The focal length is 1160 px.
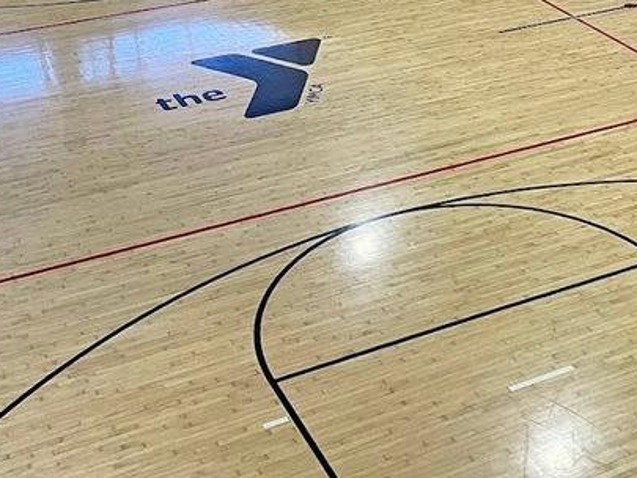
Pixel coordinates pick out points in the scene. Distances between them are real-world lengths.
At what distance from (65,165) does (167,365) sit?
3.29 metres

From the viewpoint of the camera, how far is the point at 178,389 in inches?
314

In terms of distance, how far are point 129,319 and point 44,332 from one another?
1.90 ft

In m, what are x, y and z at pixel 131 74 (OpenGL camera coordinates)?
(-1.97, 1.75, -12.52)

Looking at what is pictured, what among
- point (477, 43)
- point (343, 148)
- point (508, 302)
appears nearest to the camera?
point (508, 302)

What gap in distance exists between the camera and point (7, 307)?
8.91 m

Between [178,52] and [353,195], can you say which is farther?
[178,52]

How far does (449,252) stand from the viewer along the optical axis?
9131mm

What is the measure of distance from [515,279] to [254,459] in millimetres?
2542

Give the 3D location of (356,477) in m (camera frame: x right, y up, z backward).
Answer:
(0.24, -1.40, -7.15)

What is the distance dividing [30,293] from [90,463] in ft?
6.63

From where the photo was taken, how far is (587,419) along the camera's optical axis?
24.3ft

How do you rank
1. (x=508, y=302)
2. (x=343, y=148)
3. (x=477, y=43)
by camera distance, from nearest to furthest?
(x=508, y=302) < (x=343, y=148) < (x=477, y=43)

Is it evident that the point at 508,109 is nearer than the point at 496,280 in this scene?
No

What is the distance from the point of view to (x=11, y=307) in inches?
351

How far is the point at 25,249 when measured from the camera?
9.61m

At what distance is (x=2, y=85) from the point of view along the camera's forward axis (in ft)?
40.8

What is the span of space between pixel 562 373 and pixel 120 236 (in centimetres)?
382

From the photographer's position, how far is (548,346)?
803 cm

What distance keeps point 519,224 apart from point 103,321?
331 centimetres

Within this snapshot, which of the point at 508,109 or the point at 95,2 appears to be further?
the point at 95,2

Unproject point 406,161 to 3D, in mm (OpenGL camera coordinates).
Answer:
(795, 701, -10466)

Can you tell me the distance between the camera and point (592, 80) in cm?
1174
